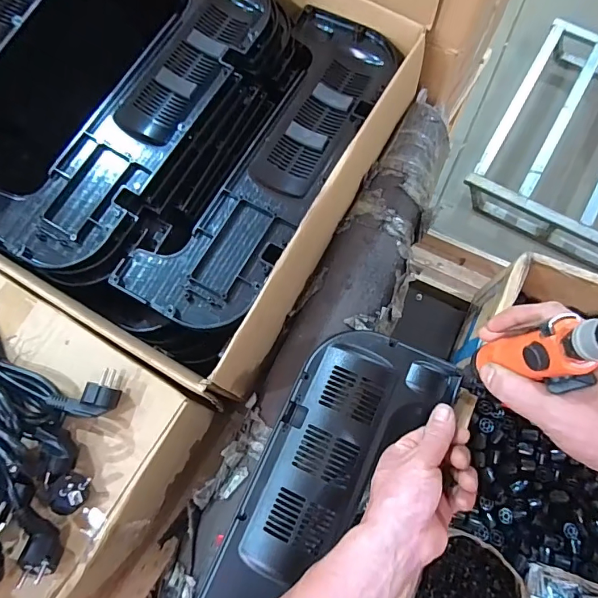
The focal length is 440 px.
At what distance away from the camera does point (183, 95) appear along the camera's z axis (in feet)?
1.961

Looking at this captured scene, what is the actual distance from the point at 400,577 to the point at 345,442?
138 mm

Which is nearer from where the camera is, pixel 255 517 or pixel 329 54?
pixel 255 517

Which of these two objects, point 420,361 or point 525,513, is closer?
point 420,361

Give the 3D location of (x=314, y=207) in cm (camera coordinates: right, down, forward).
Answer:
(1.9, -10.4, 51.2)

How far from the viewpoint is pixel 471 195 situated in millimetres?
1542

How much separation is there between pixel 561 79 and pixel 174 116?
5.696 feet

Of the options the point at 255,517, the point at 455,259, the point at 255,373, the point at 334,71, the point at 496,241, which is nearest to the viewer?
the point at 255,517

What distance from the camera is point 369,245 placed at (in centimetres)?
59.0

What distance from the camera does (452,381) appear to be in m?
0.480

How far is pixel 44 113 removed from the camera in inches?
25.38

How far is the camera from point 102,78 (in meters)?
0.722

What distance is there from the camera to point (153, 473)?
0.479 metres

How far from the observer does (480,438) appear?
62.5 cm

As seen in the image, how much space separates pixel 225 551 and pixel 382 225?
437 mm

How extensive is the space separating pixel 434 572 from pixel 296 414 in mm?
326

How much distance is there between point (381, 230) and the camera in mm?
599

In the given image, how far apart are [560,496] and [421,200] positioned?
46.7 cm

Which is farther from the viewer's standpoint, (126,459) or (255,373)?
(255,373)

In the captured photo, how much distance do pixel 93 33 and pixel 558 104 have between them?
5.443 ft

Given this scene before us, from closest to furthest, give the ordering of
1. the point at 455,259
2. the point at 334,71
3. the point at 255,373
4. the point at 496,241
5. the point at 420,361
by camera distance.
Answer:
the point at 420,361
the point at 255,373
the point at 334,71
the point at 455,259
the point at 496,241

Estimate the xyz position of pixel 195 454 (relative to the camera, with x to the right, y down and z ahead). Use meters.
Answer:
(-0.141, 0.213, 0.592)

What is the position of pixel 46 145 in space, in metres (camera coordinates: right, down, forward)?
(-0.372, -0.224, 0.664)
